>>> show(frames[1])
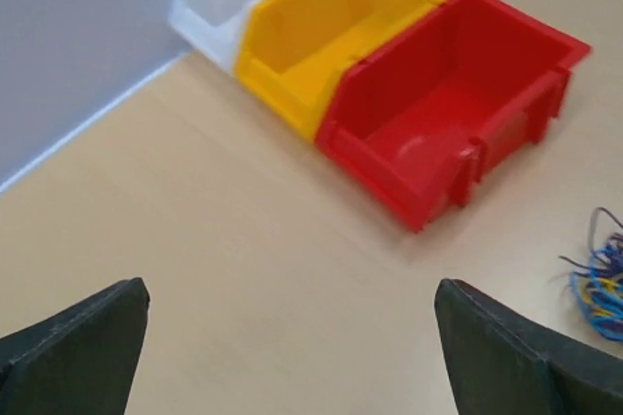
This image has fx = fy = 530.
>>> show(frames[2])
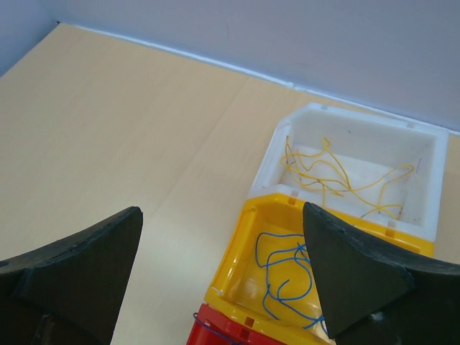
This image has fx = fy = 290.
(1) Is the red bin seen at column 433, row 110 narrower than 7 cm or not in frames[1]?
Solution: No
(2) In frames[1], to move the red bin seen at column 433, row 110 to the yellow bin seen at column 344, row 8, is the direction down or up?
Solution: Up
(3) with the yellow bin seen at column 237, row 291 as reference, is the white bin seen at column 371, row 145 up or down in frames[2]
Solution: Up
